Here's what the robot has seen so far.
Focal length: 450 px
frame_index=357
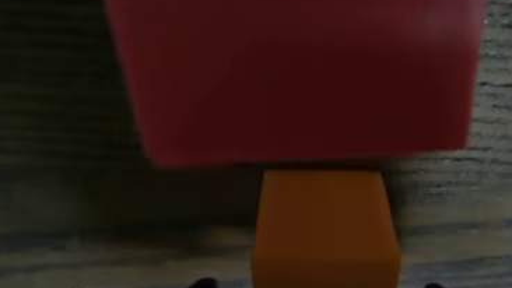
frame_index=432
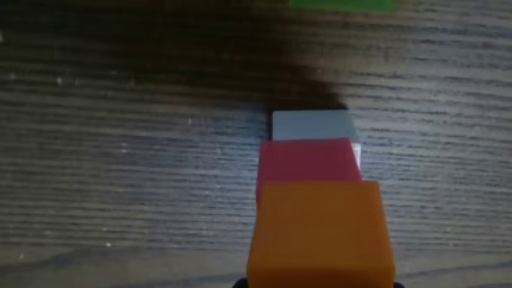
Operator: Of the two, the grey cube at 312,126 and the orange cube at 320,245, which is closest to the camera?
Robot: the orange cube
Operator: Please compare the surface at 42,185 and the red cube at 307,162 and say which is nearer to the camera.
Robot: the red cube at 307,162
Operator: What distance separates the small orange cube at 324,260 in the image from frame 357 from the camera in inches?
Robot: 3.0 inches
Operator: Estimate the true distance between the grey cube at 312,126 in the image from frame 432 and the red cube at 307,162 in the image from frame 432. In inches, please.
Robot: 1.2 inches
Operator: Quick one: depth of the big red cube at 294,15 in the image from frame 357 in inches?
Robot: 2.4 inches
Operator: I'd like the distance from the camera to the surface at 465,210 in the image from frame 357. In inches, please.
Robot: 3.9 inches
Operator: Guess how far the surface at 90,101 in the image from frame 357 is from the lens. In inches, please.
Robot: 3.8 inches
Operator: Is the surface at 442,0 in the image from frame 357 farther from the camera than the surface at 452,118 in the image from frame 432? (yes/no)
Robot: no
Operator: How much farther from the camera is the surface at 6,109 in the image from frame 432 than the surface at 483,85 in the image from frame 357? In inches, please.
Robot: 2.9 inches
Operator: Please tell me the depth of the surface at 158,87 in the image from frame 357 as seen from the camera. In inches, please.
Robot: 2.7 inches
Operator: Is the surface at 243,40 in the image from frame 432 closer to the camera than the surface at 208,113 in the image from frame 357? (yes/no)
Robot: no
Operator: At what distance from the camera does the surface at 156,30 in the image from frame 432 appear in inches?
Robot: 5.7 inches
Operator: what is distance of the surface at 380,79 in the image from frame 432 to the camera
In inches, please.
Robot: 5.8 inches
